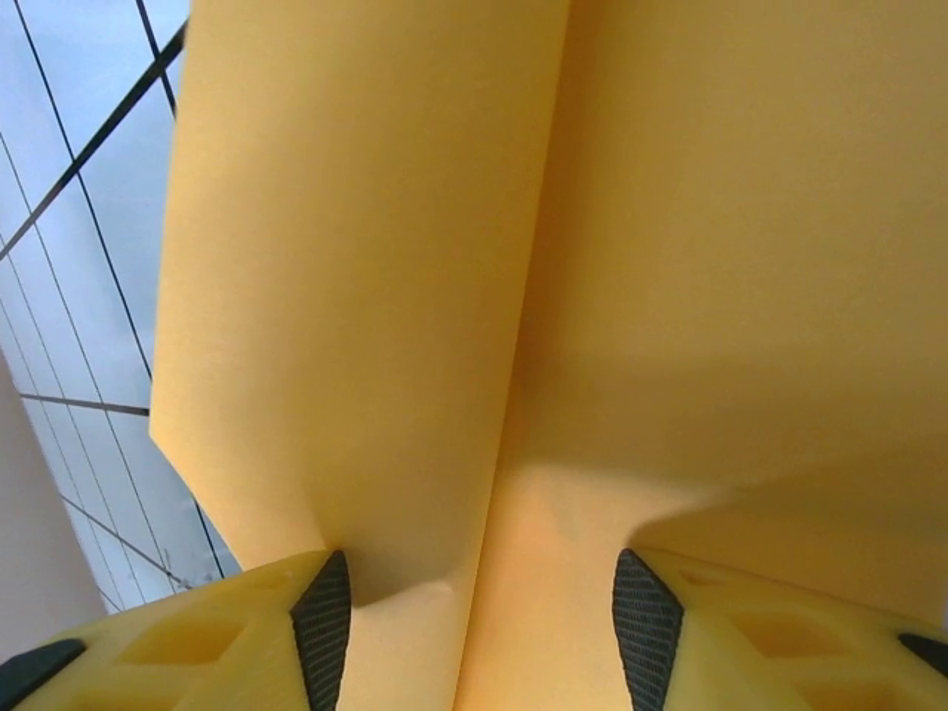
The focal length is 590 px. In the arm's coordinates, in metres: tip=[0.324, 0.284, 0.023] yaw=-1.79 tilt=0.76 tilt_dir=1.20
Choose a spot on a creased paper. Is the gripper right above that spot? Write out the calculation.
Creased paper: pixel (445, 296)
Where the gripper would land: (537, 538)
Error right in the image: about -0.011 m
Error up in the image: about 0.044 m
Image right, in the arm's axes = (cos(yaw), sin(yaw)) = (cos(-1.79), sin(-1.79)) = (-0.217, -0.976)
Image up, in the arm's axes = (-sin(yaw), cos(yaw)) = (0.976, -0.217)
Move = error right * image right + error up * image up = -0.011 * (-0.217, -0.976) + 0.044 * (0.976, -0.217) = (0.045, 0.001) m
Goal = tip + move = (0.324, 0.284) + (0.045, 0.001) = (0.369, 0.285) m
Length of the move = sqrt(0.045^2 + 0.001^2) = 0.045 m
Lined up (within 0.02 m)? 0.045 >= 0.02, so no
